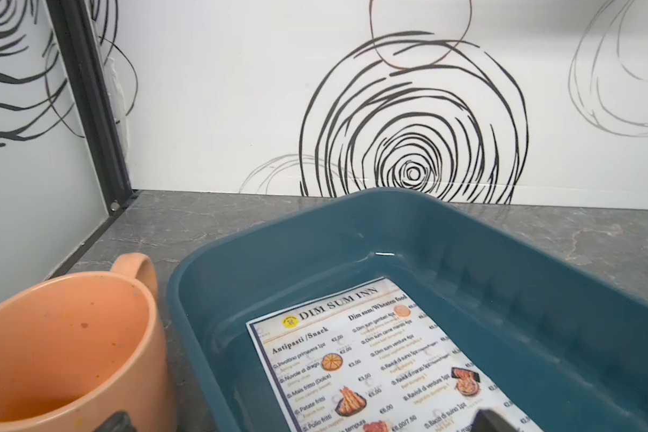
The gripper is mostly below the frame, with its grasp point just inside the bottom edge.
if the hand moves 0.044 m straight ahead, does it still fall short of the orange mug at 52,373 Yes
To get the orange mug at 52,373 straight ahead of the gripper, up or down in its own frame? It's down.
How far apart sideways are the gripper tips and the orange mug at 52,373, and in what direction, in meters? For the orange mug at 52,373: 0.147 m left.
